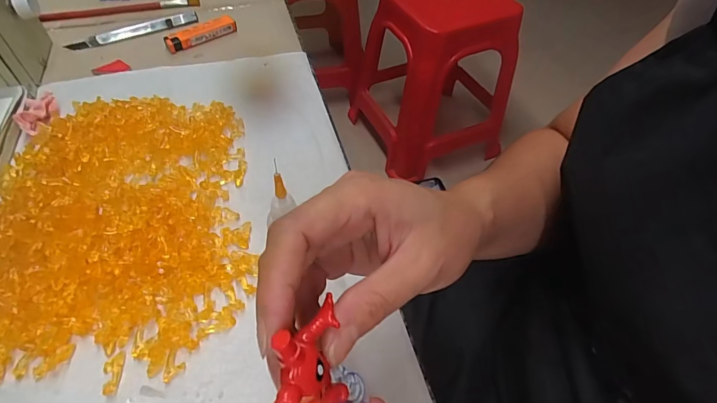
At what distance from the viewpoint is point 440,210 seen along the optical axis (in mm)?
178

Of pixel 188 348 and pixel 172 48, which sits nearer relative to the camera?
pixel 188 348

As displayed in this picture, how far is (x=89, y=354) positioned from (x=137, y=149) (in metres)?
0.161

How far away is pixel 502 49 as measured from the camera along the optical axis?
1022 millimetres

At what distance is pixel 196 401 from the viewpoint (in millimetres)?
228

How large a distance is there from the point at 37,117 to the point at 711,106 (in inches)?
18.38

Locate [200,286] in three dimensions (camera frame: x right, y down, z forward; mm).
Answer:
(-105, 56, 265)

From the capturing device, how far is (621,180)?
216mm

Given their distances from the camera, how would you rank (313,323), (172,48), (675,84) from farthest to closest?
(172,48), (675,84), (313,323)

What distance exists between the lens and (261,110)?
371 millimetres

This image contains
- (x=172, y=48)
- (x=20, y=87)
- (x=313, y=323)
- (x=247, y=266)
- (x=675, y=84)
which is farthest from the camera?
(x=172, y=48)

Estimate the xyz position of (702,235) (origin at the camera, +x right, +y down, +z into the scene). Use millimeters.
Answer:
(152, 14, 194)

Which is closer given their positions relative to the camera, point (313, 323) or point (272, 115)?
point (313, 323)

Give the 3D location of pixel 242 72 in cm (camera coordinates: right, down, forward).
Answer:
(-12.1, -13.4, 40.1)

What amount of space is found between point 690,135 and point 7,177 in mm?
440

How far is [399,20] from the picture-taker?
1007 millimetres

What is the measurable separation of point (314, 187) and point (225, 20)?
253mm

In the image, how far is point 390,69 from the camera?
4.457 ft

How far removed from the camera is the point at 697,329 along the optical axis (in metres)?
0.193

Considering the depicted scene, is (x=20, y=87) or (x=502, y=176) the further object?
(x=20, y=87)

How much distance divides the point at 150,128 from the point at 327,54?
138.4 cm

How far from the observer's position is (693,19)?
0.761 ft
